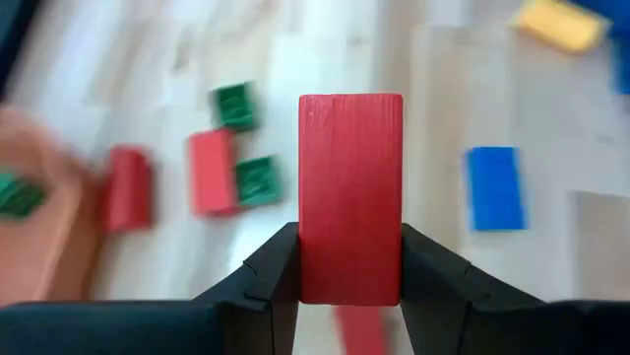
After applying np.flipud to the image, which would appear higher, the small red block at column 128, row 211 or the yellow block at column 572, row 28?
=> the small red block
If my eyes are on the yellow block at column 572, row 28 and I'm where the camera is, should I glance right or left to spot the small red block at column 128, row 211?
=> left
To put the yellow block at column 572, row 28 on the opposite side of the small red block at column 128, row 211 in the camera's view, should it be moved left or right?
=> left
